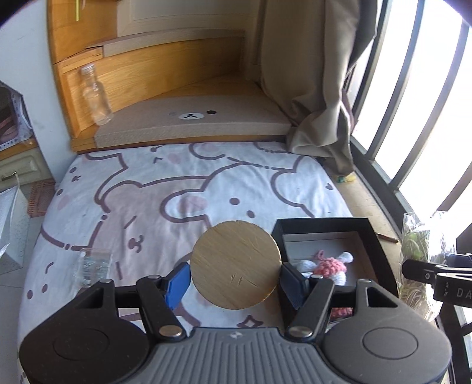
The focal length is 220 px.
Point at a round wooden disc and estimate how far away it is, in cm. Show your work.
Pixel: (235, 260)
Edge pixels: (192, 252), (278, 277)
Size in pixels = √((278 - 192)² + (277 - 252)²) = 90 px
Actual size ≈ 6.2 cm
Depth = focal length × actual size / size in pixels = 220 × 6.2 / 90 = 15.2 cm
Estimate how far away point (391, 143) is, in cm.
46.4
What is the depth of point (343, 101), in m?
0.483
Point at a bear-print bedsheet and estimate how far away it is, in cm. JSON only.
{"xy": [144, 204], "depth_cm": 41.5}
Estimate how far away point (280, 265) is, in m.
0.147
